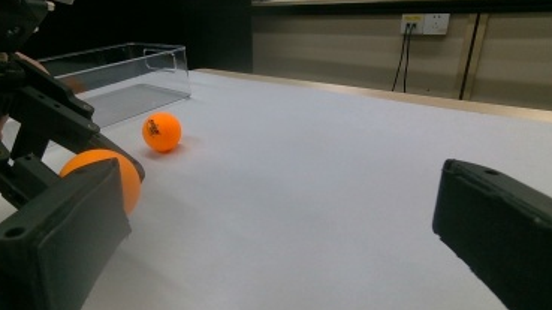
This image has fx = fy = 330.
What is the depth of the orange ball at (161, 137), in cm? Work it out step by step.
True size ≈ 4.0 cm
Edges: (161, 113), (161, 152)
Size in pixels = 152 - 113 = 39 px
Depth = focal length × true size / size in pixels = 330 × 4.0 / 39 = 33.8 cm
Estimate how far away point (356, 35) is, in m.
1.545
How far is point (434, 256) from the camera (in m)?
0.188
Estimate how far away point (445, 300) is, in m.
0.163
